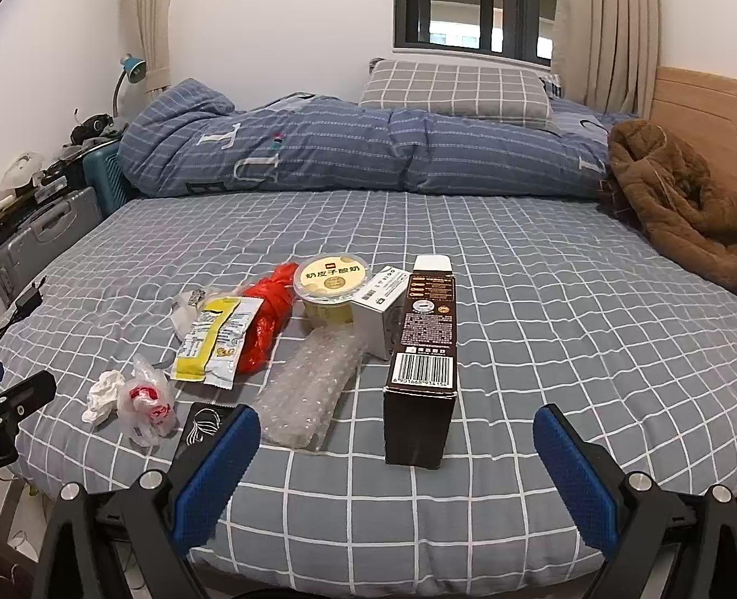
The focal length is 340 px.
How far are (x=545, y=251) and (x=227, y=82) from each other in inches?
52.95

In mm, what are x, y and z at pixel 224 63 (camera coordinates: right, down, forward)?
(-619, -981, 1067)

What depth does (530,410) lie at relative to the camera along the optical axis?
11.39 inches

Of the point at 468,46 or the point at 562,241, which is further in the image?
the point at 468,46

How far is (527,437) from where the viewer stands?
0.868 ft

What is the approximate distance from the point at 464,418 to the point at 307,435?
138 mm

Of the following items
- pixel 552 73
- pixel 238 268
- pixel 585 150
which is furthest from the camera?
pixel 552 73

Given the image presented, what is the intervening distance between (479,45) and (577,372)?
1.377 meters

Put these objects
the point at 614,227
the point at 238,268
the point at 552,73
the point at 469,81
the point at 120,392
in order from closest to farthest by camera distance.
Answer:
the point at 120,392 < the point at 238,268 < the point at 614,227 < the point at 469,81 < the point at 552,73

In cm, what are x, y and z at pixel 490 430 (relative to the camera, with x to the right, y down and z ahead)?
(10.7, 11.6, 27.2)

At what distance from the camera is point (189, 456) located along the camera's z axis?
7.6 centimetres

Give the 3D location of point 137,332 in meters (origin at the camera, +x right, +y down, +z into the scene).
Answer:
(-0.322, 0.040, 0.392)

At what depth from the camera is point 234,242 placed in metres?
0.635

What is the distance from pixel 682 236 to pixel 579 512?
82.2 centimetres

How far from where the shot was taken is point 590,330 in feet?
1.232

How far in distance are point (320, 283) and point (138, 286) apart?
0.373 meters

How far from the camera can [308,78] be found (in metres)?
1.128

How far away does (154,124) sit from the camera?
876 mm

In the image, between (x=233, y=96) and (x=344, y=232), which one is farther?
(x=233, y=96)

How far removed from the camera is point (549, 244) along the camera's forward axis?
0.600 metres

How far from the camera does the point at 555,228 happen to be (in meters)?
0.684

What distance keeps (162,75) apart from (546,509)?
1.729 meters

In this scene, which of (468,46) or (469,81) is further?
(468,46)
